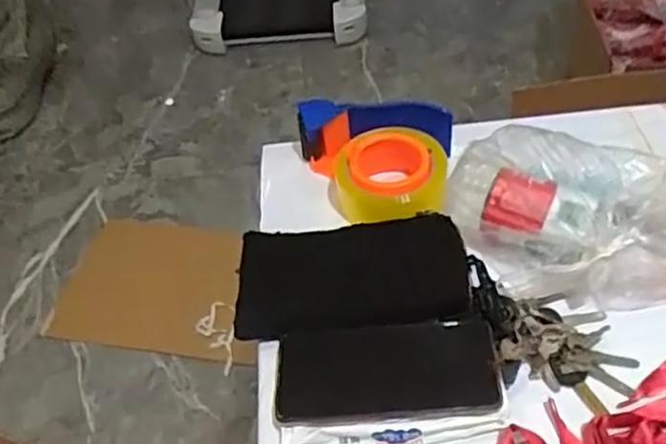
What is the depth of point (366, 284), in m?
0.584
